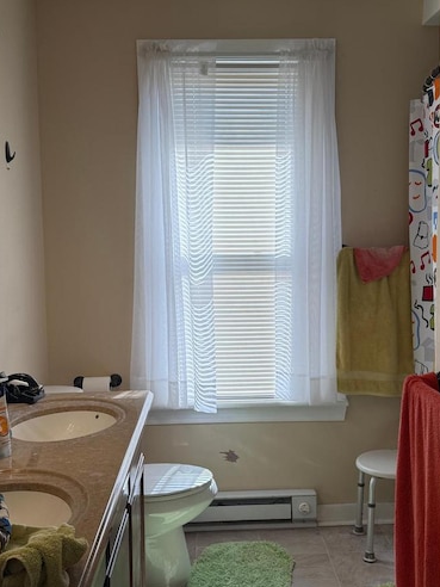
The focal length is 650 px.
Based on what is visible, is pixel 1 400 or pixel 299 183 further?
pixel 299 183

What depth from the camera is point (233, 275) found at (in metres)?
3.14

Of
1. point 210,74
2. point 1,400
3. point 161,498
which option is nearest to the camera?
point 1,400

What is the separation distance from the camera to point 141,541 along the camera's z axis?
2.22 m

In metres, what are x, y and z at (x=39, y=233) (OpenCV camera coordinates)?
(-0.83, -0.28, 3.05)

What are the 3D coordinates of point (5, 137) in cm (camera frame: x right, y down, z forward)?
(-82, -59, 255)

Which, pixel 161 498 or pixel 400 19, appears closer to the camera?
pixel 161 498

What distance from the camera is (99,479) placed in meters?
1.46

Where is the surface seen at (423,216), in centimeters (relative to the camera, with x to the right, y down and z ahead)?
(96, -36, 304)

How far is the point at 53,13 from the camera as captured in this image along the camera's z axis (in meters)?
3.05

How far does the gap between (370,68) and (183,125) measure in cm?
93

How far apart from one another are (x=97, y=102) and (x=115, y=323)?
1042 millimetres

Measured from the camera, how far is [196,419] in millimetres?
3180

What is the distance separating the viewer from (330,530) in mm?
3171

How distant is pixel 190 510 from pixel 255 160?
63.3 inches

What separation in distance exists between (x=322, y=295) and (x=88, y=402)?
1.35 meters

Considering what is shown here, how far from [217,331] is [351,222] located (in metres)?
0.84

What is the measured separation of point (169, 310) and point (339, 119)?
1213 millimetres

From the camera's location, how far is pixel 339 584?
2.68 metres

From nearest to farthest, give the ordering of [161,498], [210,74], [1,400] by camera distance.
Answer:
[1,400]
[161,498]
[210,74]

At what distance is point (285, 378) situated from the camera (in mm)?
3133

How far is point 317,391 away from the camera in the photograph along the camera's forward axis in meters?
3.12

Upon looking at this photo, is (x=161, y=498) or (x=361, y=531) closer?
(x=161, y=498)
